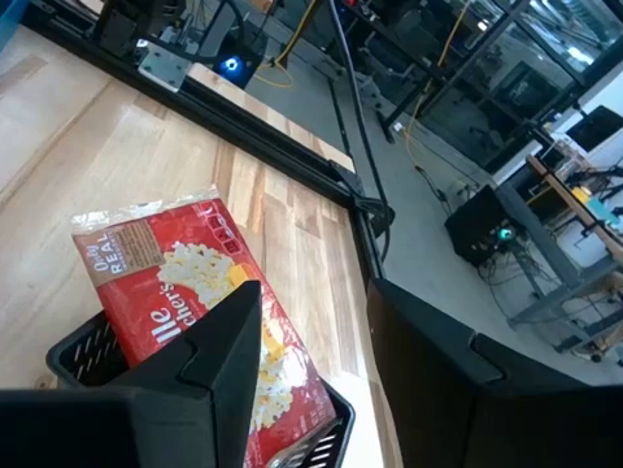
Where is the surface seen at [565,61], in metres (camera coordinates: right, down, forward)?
(2.422, -1.648, 4.161)

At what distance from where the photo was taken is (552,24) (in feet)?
13.325

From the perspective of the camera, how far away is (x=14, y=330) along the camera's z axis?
22.9 cm

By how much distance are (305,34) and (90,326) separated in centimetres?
481.6

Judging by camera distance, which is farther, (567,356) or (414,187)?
(414,187)

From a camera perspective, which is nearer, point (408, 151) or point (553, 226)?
point (553, 226)

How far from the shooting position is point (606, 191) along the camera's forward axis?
3.458 metres

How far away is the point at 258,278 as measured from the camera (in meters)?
0.268

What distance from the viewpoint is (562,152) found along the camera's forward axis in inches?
139.28

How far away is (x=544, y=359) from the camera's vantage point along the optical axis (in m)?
2.996

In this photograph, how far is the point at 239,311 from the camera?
0.084 metres

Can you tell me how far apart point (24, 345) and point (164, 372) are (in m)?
0.222

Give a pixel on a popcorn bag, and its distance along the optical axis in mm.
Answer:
[196, 299], 233 mm

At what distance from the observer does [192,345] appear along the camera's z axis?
69mm

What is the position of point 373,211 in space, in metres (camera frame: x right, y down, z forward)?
(0.086, -0.032, 0.606)

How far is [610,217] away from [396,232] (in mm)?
1498

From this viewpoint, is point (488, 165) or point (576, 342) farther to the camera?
point (488, 165)

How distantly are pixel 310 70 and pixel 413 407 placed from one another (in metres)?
4.678
